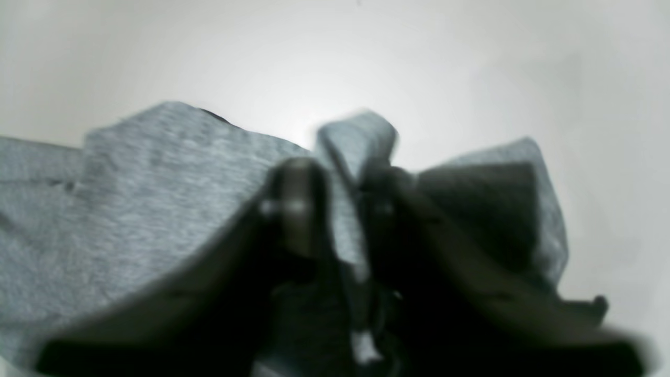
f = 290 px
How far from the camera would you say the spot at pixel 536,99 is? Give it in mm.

132 millimeters

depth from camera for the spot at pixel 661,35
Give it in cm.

12 centimeters

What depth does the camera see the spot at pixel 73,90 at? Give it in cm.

17 centimeters

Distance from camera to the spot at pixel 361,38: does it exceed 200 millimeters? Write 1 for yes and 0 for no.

0

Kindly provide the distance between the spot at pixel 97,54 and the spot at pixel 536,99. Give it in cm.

24 centimeters

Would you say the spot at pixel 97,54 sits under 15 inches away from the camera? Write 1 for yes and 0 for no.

1

